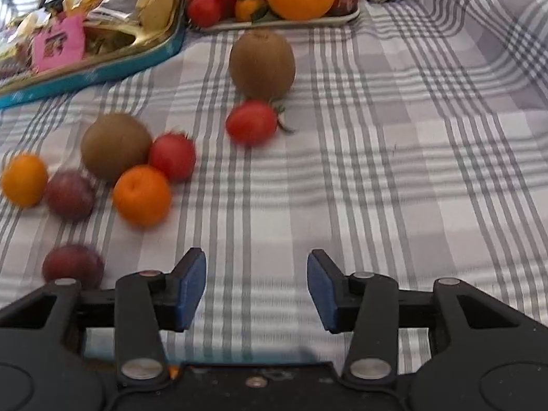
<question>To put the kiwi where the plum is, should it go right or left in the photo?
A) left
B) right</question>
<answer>A</answer>
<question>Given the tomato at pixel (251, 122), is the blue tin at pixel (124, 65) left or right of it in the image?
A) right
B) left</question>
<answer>B</answer>
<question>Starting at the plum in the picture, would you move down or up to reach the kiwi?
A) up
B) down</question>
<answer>A</answer>
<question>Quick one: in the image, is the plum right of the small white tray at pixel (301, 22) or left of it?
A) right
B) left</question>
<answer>B</answer>
